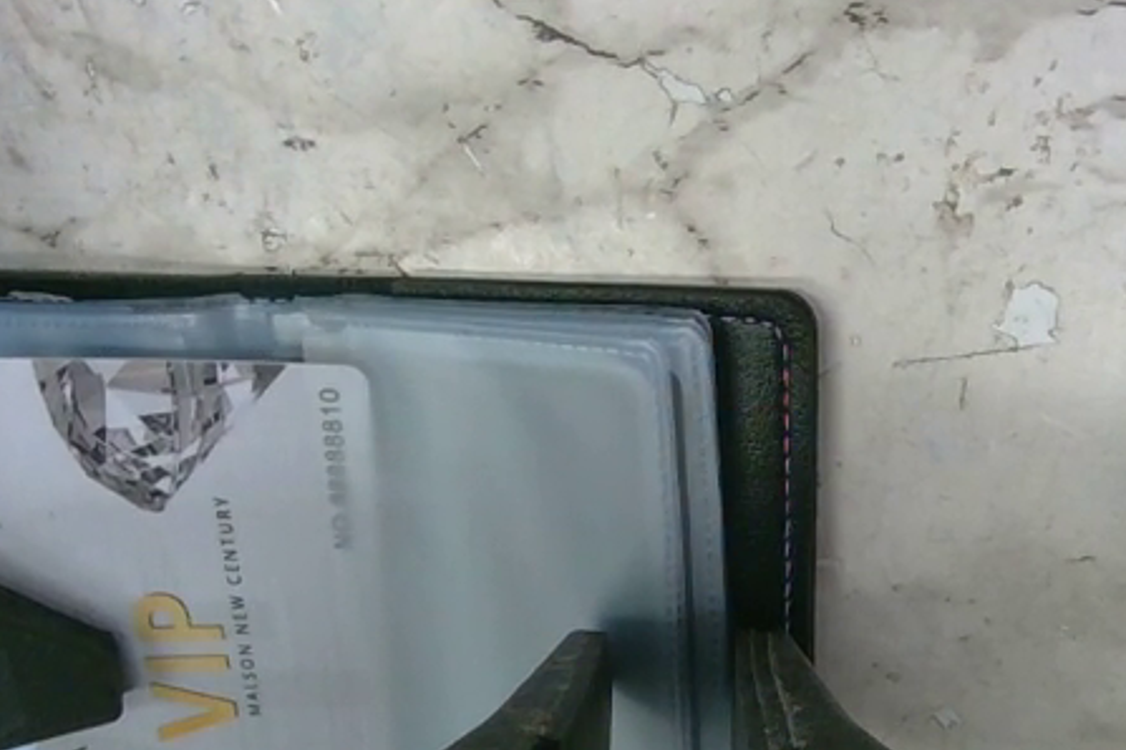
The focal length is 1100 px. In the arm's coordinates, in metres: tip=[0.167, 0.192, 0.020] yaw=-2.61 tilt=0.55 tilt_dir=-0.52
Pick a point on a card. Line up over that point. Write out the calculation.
Card: at (164, 575)
Spot straight below the gripper: (677, 650)
Offset right in the picture ≈ -0.073 m
Offset up in the picture ≈ 0.007 m
Picture right, in the arm's axes = (cos(yaw), sin(yaw)) = (cos(-2.61), sin(-2.61)) = (-0.862, -0.507)
Picture up, in the arm's axes = (-sin(yaw), cos(yaw)) = (0.507, -0.862)
Move = offset right × picture right + offset up × picture up = -0.073 × (-0.862, -0.507) + 0.007 × (0.507, -0.862) = (0.066, 0.031) m
Target = tip + move = (0.167, 0.192) + (0.066, 0.031) = (0.233, 0.223) m
Distance to move = √(0.066² + 0.031²) = 0.073 m
Lined up already (within 0.02 m)? 0.073 ≥ 0.02, so no
